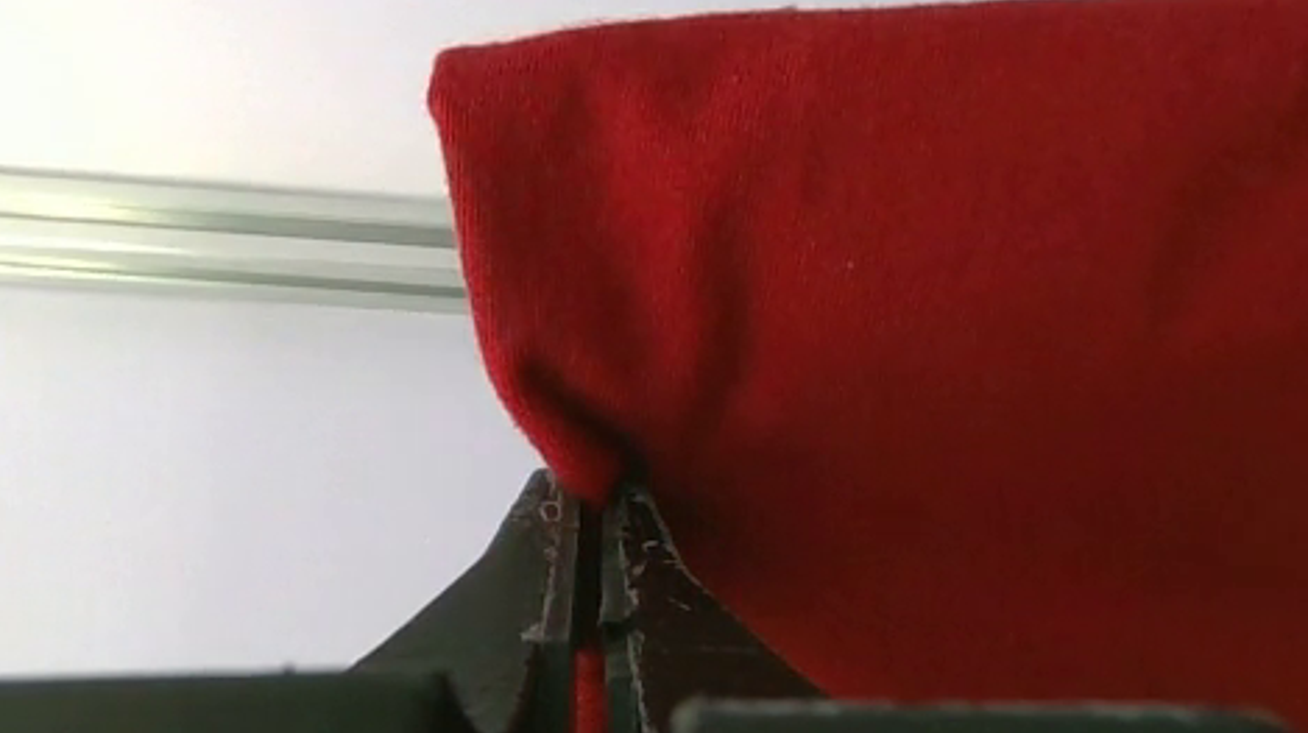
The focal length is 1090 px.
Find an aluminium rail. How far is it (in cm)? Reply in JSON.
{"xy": [79, 227], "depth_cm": 37.8}
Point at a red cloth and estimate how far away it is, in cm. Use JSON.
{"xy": [999, 310], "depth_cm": 12.0}
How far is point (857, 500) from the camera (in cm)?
13.2
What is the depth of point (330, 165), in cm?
37.2
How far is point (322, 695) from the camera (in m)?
0.04
